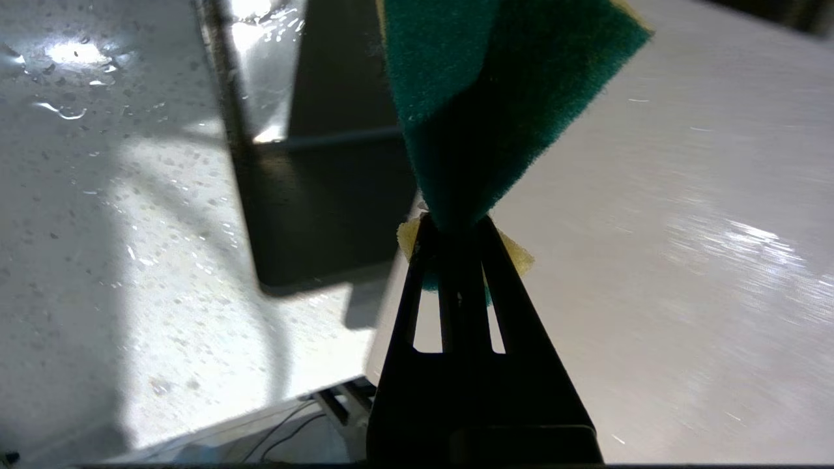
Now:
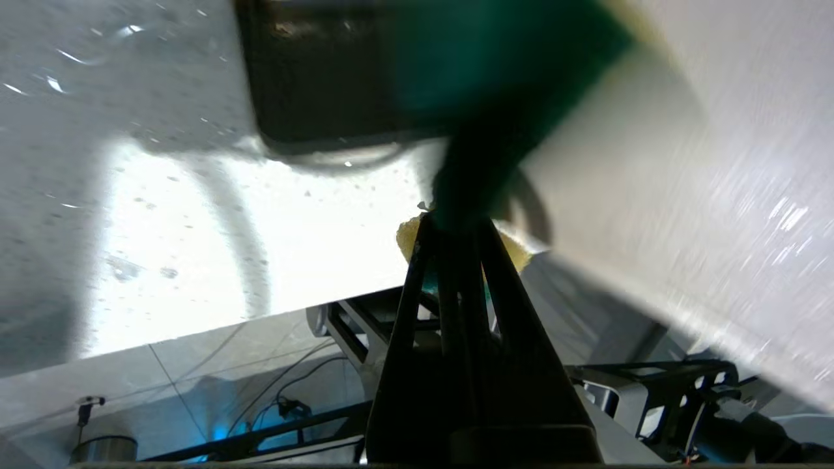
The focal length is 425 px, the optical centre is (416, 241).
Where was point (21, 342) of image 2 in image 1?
[82, 447]
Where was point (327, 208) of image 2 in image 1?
[308, 327]
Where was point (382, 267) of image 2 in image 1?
[352, 360]
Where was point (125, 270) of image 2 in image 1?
[162, 387]
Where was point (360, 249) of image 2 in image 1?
[334, 350]
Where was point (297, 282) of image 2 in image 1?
[287, 379]
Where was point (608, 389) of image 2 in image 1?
hidden
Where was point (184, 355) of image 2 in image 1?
hidden
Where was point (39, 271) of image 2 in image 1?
[103, 396]
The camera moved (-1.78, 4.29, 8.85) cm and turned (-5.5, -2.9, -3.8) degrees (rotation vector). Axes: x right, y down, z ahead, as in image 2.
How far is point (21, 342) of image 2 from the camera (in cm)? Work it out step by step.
In image 1: (82, 447)
Lens distortion: small
Corrected for the turn = (82, 447) rotated by (5.5, 2.9, 3.8) degrees = (116, 372)
Shift in x = 116 - 21 = 95 px
Pixels from centre = 116 - 416 = -300 px
Depth = (focal length * move right - pixels from centre * move ahead) / shift = (425 * (-1.78) - (-300) * 8.85) / 95 = (-756.5 - (-2655)) / 95 = 1898.5 / 95 = 20.0 cm
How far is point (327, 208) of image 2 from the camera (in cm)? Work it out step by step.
In image 1: (308, 327)
Lens distortion: small
Corrected for the turn = (308, 327) rotated by (5.5, 2.9, 3.8) degrees = (328, 278)
Shift in y = 278 - 208 = 70 px
Pixels from centre = 278 - 241 = 37 px
Depth = (focal length * move down - pixels from centre * move ahead) / shift = (425 * 4.29 - 37 * 8.85) / 70 = (1823.25 - 327.45) / 70 = 1495.8 / 70 = 21.4 cm
